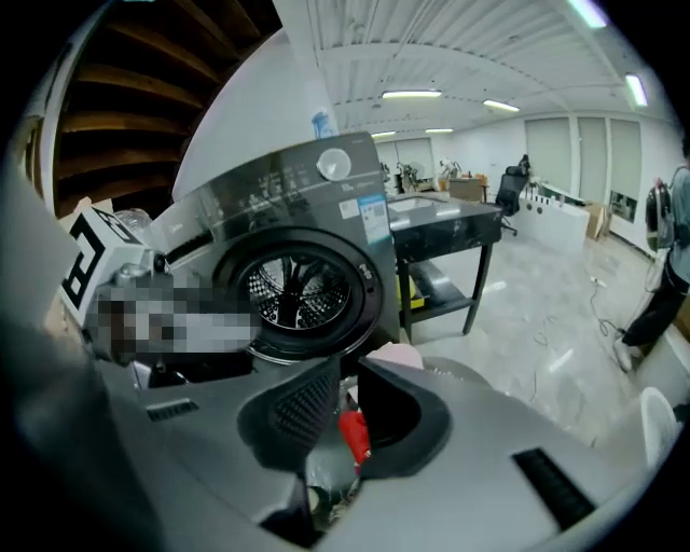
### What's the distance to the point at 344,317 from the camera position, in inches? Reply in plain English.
The point at 344,317 is at a depth of 21 in.

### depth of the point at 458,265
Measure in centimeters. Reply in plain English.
The distance between the lens and the point at 458,265 is 174 cm.

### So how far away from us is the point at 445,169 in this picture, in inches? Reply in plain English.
Seen from the camera, the point at 445,169 lies at a depth of 175 in.

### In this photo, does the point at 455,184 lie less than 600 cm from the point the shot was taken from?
yes

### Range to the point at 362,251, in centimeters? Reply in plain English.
The camera sees the point at 362,251 at a depth of 38 cm.

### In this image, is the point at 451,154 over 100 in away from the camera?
yes

